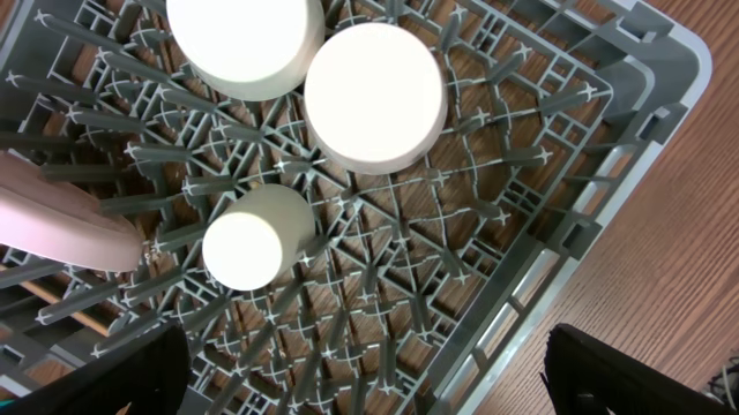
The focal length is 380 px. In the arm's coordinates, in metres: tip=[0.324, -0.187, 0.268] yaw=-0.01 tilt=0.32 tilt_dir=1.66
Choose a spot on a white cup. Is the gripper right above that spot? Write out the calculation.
White cup: pixel (258, 235)
Where the gripper would land: (377, 213)
Offset right in the picture ~ -0.080 m
Offset up in the picture ~ -0.004 m
Picture right, in the arm's axes = (cos(yaw), sin(yaw)) = (cos(-0.01), sin(-0.01)) = (1.000, -0.010)
Picture up, in the arm's axes = (-sin(yaw), cos(yaw)) = (0.010, 1.000)
Move = offset right * picture right + offset up * picture up = -0.080 * (1.000, -0.010) + (-0.004) * (0.010, 1.000) = (-0.080, -0.003) m
Target = tip + move = (0.324, -0.187) + (-0.080, -0.003) = (0.244, -0.190) m
Distance to move = sqrt((-0.080)**2 + (-0.003)**2) = 0.080 m
Lined up (within 0.02 m)? 0.080 >= 0.02, so no
